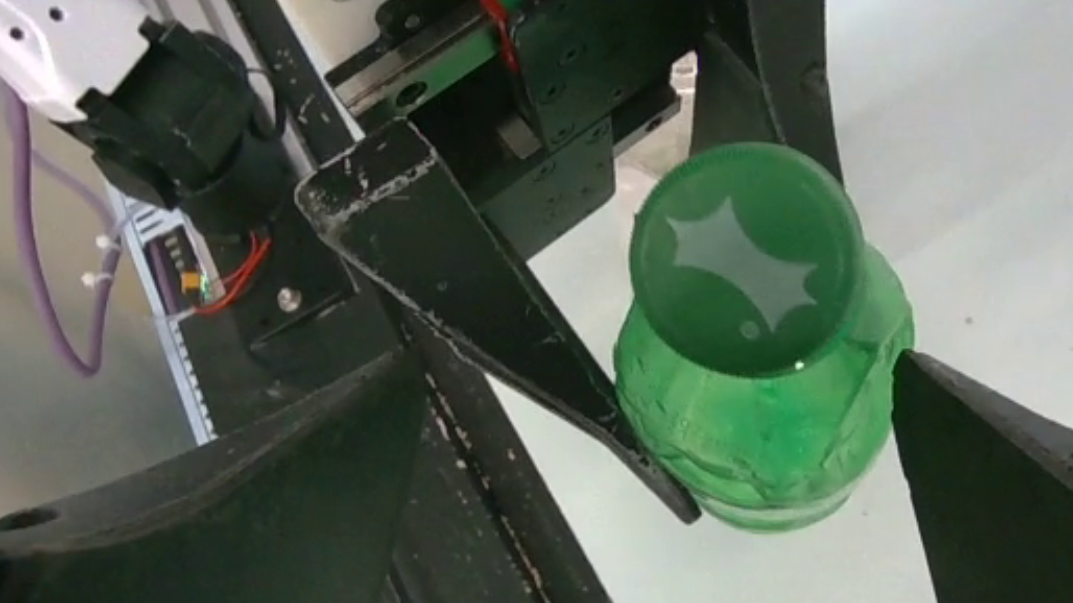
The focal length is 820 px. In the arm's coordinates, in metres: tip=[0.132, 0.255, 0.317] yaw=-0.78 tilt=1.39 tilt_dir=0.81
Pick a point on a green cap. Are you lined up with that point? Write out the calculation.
Green cap: at (746, 259)
Going straight down, the gripper lands at: (653, 368)
Error right in the image ≈ 0.018 m
Error up in the image ≈ -0.005 m, ignoring height (the point only appears above the landing spot because of the viewpoint)
Image right, in the arm's axes = (cos(yaw), sin(yaw)) = (cos(-0.78), sin(-0.78)) = (0.711, -0.703)
Image up, in the arm's axes = (-sin(yaw), cos(yaw)) = (0.703, 0.711)
Move = error right × image right + error up × image up = 0.018 × (0.711, -0.703) + (-0.005) × (0.703, 0.711) = (0.009, -0.016) m
New position = tip + move = (0.132, 0.255) + (0.009, -0.016) = (0.141, 0.239) m
Length of the move = √(0.009² + (-0.016)²) = 0.018 m
Lined up (within 0.02 m)? 0.018 < 0.02, so yes
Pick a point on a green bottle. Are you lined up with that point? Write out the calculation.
Green bottle: at (765, 334)
Going straight down, the gripper lands at: (653, 368)
Error right in the image ≈ 0.019 m
Error up in the image ≈ -0.014 m, ignoring height (the point only appears above the landing spot because of the viewpoint)
Image right, in the arm's axes = (cos(yaw), sin(yaw)) = (cos(-0.78), sin(-0.78)) = (0.711, -0.703)
Image up, in the arm's axes = (-sin(yaw), cos(yaw)) = (0.703, 0.711)
Move = error right × image right + error up × image up = 0.019 × (0.711, -0.703) + (-0.014) × (0.703, 0.711) = (0.004, -0.023) m
New position = tip + move = (0.132, 0.255) + (0.004, -0.023) = (0.136, 0.232) m
Length of the move = √(0.004² + (-0.023)²) = 0.023 m
Lined up (within 0.02 m)? 0.023 ≥ 0.02, so no
